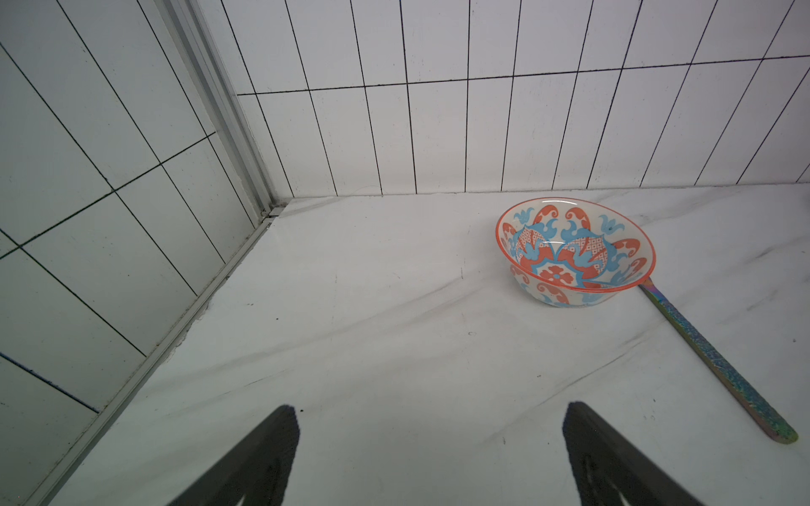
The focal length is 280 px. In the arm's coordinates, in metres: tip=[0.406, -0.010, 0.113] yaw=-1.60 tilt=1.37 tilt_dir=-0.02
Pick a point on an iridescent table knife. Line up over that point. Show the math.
Iridescent table knife: at (749, 399)
Spot straight below the gripper: (429, 504)
Offset right in the picture ≈ 0.208 m
Offset up in the picture ≈ 0.044 m
Picture right, in the arm's axes = (cos(yaw), sin(yaw)) = (cos(-1.60), sin(-1.60)) = (-0.029, -1.000)
Picture up, in the arm's axes = (-sin(yaw), cos(yaw)) = (1.000, -0.029)
Move = offset right × picture right + offset up × picture up = 0.208 × (-0.029, -1.000) + 0.044 × (1.000, -0.029) = (0.038, -0.209) m
New position = tip + move = (0.406, -0.010) + (0.038, -0.209) = (0.444, -0.219) m
Distance to move = √(0.038² + (-0.209)²) = 0.212 m
Lined up before moving (within 0.02 m)? 0.212 ≥ 0.02, so no
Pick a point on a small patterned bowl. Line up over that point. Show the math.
Small patterned bowl: at (578, 260)
Spot straight below the gripper: (429, 504)
Offset right in the picture ≈ 0.149 m
Offset up in the picture ≈ 0.168 m
Picture right, in the arm's axes = (cos(yaw), sin(yaw)) = (cos(-1.60), sin(-1.60)) = (-0.029, -1.000)
Picture up, in the arm's axes = (-sin(yaw), cos(yaw)) = (1.000, -0.029)
Move = offset right × picture right + offset up × picture up = 0.149 × (-0.029, -1.000) + 0.168 × (1.000, -0.029) = (0.164, -0.154) m
New position = tip + move = (0.406, -0.010) + (0.164, -0.154) = (0.570, -0.164) m
Distance to move = √(0.164² + (-0.154)²) = 0.225 m
Lined up before moving (within 0.02 m)? 0.225 ≥ 0.02, so no
